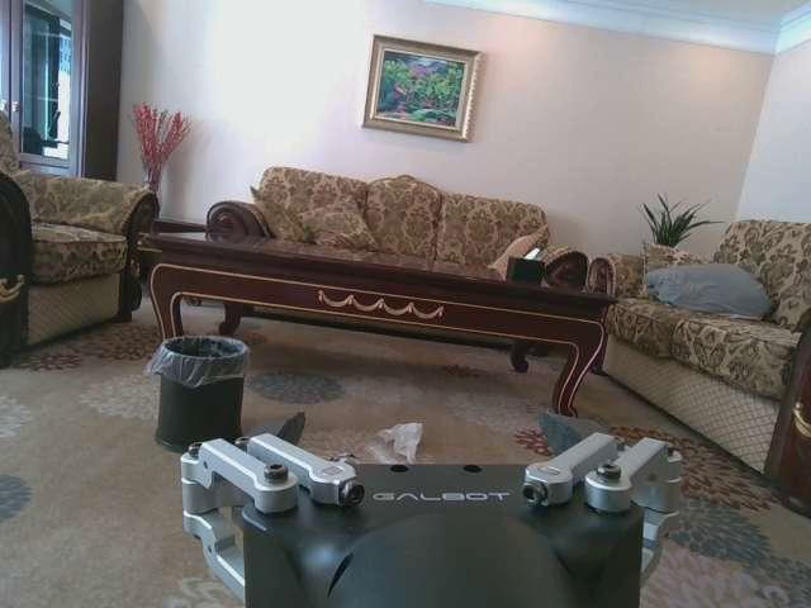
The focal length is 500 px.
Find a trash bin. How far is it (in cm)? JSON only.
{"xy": [200, 367], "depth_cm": 124.7}
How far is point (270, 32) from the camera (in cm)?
355.1
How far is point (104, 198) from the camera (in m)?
2.30
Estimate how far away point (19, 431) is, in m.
1.26
